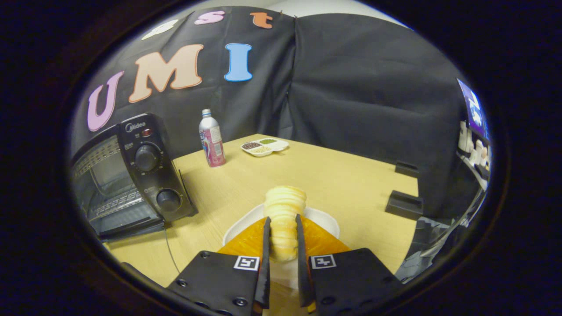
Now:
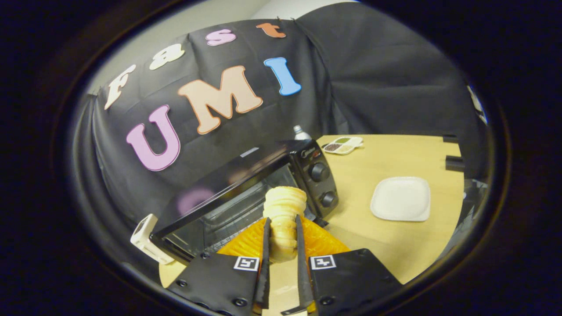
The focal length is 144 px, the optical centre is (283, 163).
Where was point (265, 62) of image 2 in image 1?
[227, 45]
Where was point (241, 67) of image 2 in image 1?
[200, 46]
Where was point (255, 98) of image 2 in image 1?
[195, 77]
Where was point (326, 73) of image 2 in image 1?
[291, 71]
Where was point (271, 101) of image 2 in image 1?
[210, 83]
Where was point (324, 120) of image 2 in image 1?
[264, 118]
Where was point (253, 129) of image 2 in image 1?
[178, 109]
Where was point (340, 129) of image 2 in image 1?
[282, 132]
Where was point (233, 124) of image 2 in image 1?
[162, 98]
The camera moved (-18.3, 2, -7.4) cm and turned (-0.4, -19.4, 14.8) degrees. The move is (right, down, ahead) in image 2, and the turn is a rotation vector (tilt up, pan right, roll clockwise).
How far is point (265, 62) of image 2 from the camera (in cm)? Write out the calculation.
Same point in image 1: (227, 45)
Lens distortion: too large to triangulate
Depth by eye: about 59.3 cm
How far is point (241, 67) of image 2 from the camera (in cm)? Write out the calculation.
Same point in image 1: (200, 46)
Lens distortion: too large to triangulate
Depth by eye: about 54.2 cm
